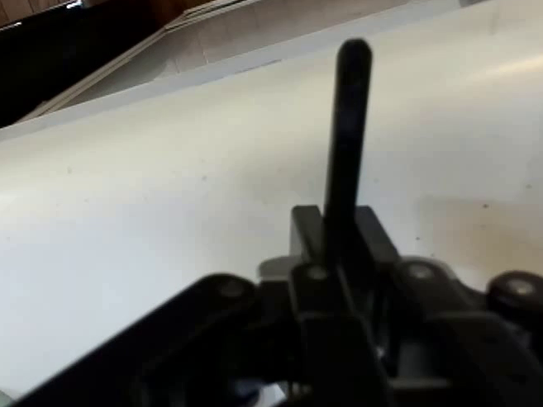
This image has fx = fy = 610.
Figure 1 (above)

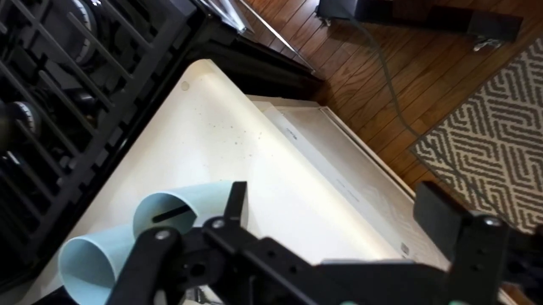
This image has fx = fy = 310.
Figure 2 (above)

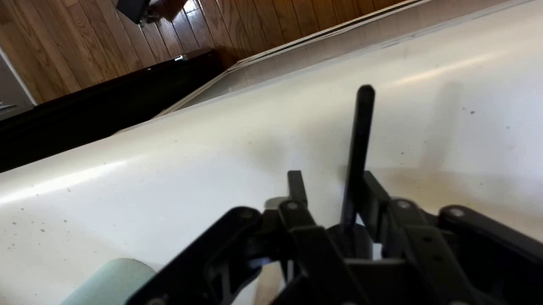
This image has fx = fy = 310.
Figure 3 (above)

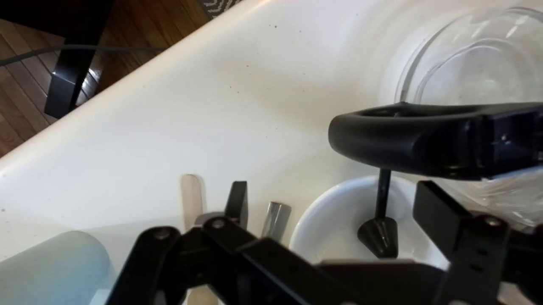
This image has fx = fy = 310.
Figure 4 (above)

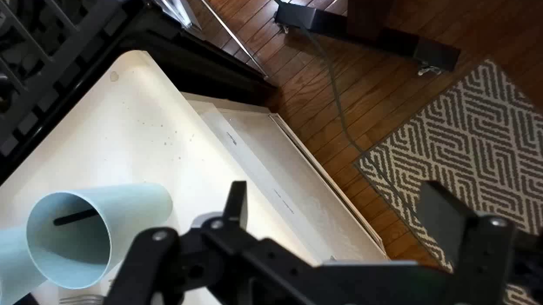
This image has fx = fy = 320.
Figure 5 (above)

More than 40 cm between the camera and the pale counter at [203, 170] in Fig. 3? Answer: no
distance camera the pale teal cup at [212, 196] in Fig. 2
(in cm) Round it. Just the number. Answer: 33
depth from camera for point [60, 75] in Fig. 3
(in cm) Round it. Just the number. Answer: 124
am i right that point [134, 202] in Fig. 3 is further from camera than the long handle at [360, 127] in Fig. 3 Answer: yes
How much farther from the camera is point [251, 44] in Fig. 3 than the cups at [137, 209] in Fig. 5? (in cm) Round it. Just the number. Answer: 73
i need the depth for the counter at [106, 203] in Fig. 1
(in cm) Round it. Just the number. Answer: 20
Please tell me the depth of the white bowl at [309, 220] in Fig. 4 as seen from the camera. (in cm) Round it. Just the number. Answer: 25
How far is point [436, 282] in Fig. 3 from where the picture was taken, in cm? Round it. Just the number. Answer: 8
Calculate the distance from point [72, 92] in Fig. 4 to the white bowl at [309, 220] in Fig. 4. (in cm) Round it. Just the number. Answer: 100
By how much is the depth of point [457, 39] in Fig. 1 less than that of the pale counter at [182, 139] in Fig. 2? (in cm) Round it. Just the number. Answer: 27
